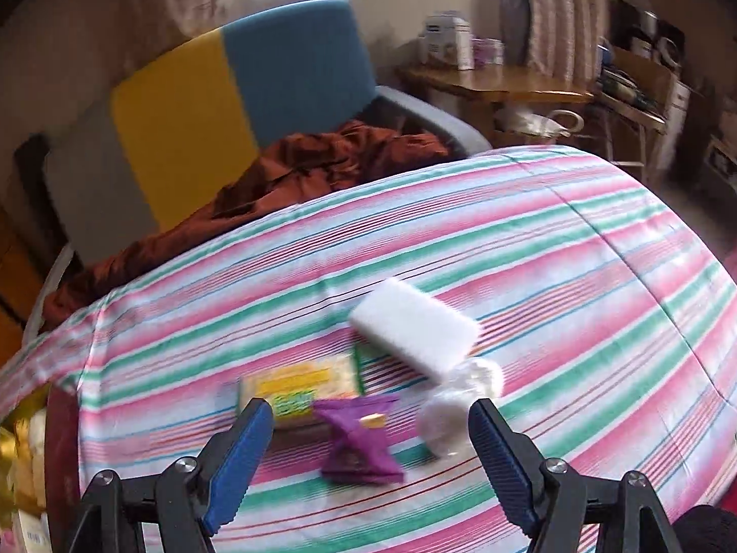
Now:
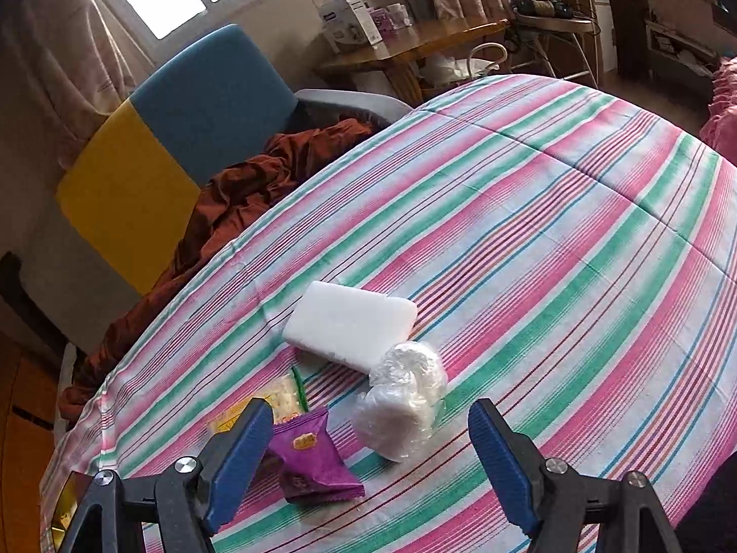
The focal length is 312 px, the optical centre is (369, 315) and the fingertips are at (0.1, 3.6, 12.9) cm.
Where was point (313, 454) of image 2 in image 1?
[376, 435]
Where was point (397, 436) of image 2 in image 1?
[452, 435]
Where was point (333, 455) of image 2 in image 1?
[383, 439]
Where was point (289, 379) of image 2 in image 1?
[349, 358]
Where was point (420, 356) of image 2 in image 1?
[490, 374]
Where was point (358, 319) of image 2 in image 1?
[428, 324]
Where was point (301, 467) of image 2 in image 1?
[362, 444]
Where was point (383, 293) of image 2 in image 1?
[452, 309]
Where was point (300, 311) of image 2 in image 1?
[373, 298]
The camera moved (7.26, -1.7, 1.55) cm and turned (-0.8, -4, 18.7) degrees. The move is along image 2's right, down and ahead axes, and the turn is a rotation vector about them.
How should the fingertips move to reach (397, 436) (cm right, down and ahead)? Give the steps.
In image 1: (452, 435)
Lens distortion: too large to triangulate
Estimated depth ≈ 16.4 cm
Right of the camera ≈ 1.5 cm
Down from the camera ≈ 6.7 cm
From the fingertips = (right, down, depth) − fingertips = (1.5, 6.7, 16.4) − (0.1, 3.6, 12.9) = (1.4, 3.1, 3.5) cm
Would closing now pinch that exact spot? no
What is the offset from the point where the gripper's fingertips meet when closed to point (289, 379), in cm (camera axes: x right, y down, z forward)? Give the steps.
In image 1: (349, 358)
Lens distortion: small
Without the rotation = (349, 358) rotated by (0.8, 4, -18.7) degrees = (385, 354)
Disparity in x = 385 − 289 = 96 px
Pixels from centre = 385 − 369 = 16 px
Depth = (focal length × move right − pixels from centre × move ahead) ÷ disparity = (312 × 7.26 − 16 × 1.55) ÷ 96 = (2265.12 − 24.8) ÷ 96 = 2240.32 ÷ 96 = 23.3 cm
Right of the camera ≈ -6.2 cm
Down from the camera ≈ 5.0 cm
From the fingertips = (right, down, depth) − fingertips = (-6.2, 5.0, 23.3) − (0.1, 3.6, 12.9) = (-6.3, 1.4, 10.4) cm
Would closing now pinch that exact spot? no
